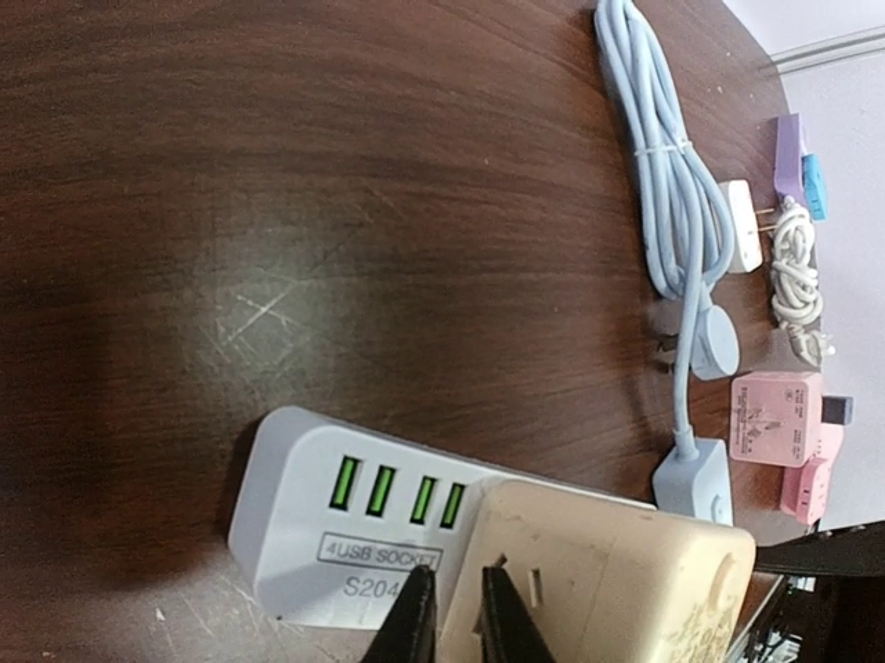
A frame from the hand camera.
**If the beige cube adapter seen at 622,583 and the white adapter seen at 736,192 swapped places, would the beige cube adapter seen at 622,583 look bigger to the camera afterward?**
No

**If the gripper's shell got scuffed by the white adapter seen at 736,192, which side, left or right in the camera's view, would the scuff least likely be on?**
Left

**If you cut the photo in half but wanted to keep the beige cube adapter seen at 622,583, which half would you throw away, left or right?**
Left

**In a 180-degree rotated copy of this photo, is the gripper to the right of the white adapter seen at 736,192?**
Yes

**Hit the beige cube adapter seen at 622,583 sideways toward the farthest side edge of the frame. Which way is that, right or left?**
Left

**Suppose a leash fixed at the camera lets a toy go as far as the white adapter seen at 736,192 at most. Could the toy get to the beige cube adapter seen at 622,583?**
Yes

